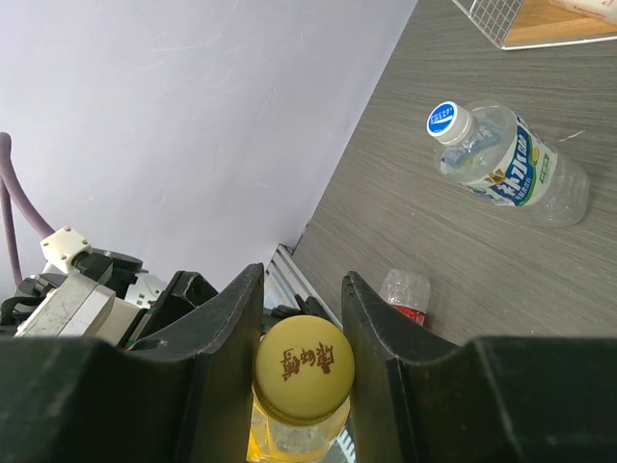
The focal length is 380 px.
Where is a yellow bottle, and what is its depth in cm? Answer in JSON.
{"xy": [303, 375], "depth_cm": 10.5}
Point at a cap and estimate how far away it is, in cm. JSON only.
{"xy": [448, 121], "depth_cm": 29.1}
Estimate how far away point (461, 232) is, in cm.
48.9
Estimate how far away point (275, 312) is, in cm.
56.9
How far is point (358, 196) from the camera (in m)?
0.699
